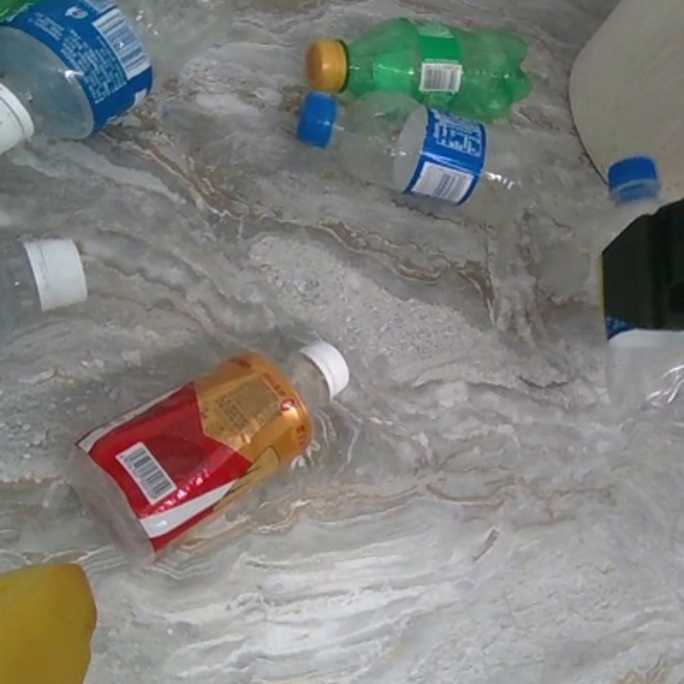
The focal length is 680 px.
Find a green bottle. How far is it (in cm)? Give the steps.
Position in the image: (461, 71)
Edges: (415, 99), (425, 20)
Span in pixels = sqrt((425 - 415)^2 + (99 - 20)^2) = 80 px
True span: about 5.2 cm
Depth = focal length * true span / span in pixels = 680 * 5.2 / 80 = 44.2 cm
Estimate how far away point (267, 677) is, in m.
0.318
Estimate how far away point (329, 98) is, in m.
0.406
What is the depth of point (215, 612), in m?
0.318
